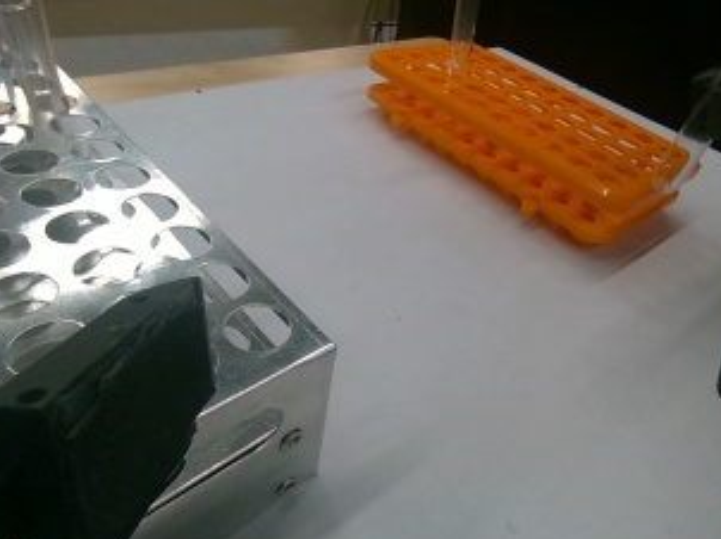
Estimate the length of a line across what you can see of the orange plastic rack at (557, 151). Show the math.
Actual size: about 24.4 cm
Opposite edges: (372, 65), (661, 209)
Size in pixels = sqrt((661 - 372)^2 + (209 - 65)^2) = 323 px
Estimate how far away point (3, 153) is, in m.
0.19
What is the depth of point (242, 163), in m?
0.35
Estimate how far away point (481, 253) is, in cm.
32.2
